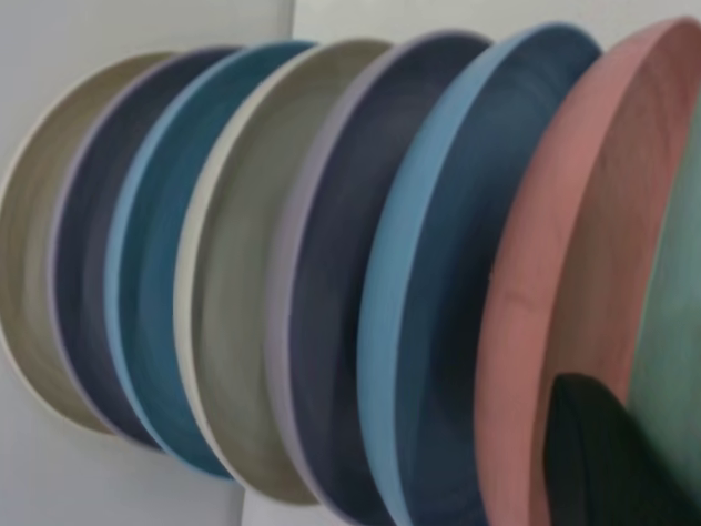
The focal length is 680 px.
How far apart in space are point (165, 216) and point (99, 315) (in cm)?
6.4

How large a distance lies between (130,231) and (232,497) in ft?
0.925

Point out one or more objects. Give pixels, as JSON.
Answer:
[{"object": "green plate", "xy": [677, 327]}, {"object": "pink plate", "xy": [572, 274]}]

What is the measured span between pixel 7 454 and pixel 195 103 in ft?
0.754

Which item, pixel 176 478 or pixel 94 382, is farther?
pixel 176 478

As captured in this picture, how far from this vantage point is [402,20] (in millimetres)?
431

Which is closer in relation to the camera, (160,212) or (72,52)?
(160,212)

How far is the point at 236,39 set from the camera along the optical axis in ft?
1.514

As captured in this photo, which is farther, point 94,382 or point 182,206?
point 94,382

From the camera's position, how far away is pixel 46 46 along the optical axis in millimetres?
369

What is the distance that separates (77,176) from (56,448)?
18.0cm

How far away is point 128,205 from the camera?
0.800 ft

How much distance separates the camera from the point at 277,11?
0.481m

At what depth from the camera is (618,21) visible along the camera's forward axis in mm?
359

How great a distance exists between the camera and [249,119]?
234mm

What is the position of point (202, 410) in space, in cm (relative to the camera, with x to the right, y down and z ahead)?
(-5.0, 5.0, 23.2)

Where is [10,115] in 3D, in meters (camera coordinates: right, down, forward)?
(-0.175, -0.076, 0.356)

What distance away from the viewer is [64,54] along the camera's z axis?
0.377 metres
